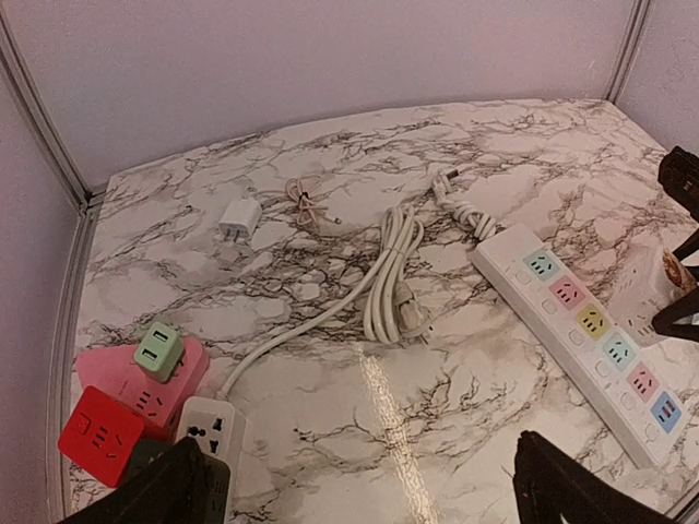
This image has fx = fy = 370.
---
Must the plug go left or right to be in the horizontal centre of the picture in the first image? right
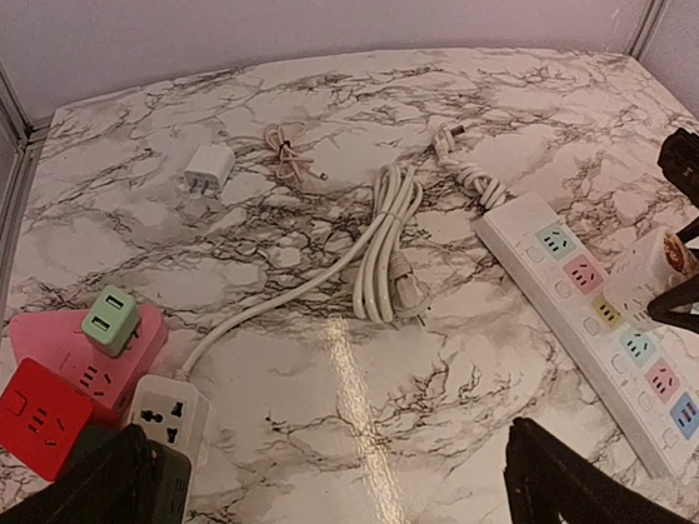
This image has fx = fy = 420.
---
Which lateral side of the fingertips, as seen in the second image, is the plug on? left
